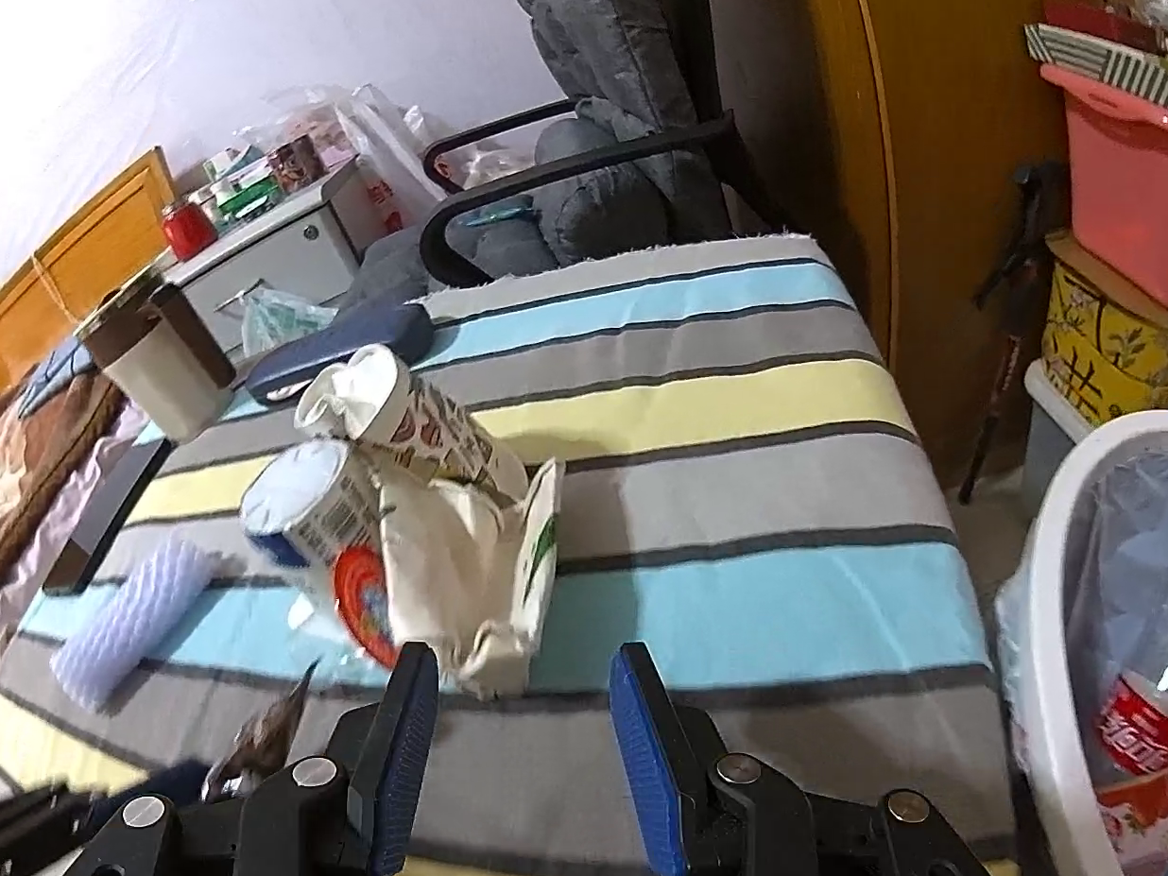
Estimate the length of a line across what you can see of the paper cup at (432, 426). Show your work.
Real size: about 9.0 cm
Edge pixels: (317, 377), (522, 464)
Size in pixels = sqrt((522 - 317)^2 + (464 - 377)^2) = 223 px
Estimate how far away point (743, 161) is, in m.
0.41
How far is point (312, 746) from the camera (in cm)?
18.8
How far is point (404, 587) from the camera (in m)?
0.16
